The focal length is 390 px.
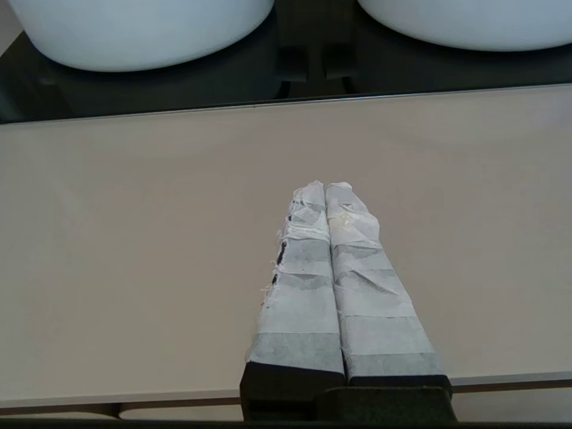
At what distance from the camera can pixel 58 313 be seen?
255mm

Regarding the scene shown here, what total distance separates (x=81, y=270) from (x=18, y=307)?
44 millimetres

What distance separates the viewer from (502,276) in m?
0.249

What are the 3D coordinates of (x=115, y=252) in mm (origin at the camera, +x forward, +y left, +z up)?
(283, 124, -28)

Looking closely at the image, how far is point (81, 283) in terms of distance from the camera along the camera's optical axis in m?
0.269

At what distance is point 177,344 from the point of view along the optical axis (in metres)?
0.234

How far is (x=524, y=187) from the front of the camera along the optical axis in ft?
0.976

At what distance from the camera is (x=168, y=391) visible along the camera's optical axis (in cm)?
21.7

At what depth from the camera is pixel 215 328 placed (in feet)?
0.785

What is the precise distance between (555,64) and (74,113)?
50.4 cm

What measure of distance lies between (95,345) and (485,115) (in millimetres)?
370

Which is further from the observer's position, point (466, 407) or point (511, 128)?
point (511, 128)

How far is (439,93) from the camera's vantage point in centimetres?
38.3

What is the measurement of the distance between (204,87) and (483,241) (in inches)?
12.16

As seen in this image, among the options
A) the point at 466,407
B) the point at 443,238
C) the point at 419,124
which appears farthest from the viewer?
the point at 419,124

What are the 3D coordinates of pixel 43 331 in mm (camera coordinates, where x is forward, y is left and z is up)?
(247, 155, -75)

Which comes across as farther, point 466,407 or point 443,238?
point 443,238

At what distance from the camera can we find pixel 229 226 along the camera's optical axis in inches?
11.47

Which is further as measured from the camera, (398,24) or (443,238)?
(398,24)

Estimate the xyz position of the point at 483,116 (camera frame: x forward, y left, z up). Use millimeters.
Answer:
(357, -185, 91)

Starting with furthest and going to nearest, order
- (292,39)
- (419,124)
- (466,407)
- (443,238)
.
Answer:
(292,39) → (419,124) → (443,238) → (466,407)

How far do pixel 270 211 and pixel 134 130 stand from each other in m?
0.174

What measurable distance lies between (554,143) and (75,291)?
0.398 metres
